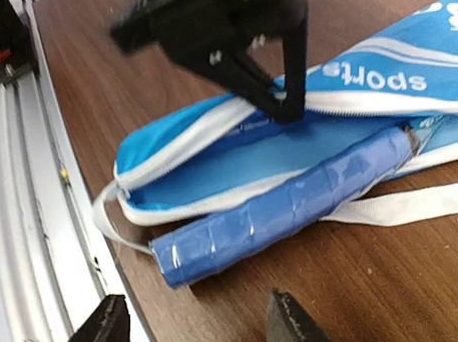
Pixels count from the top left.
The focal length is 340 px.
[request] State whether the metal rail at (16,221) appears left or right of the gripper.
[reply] Left.
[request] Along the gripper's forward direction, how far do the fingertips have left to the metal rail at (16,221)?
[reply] 4.8 in.
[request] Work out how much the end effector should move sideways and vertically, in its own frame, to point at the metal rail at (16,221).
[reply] Left by 5.4 in; down by 2.8 in.
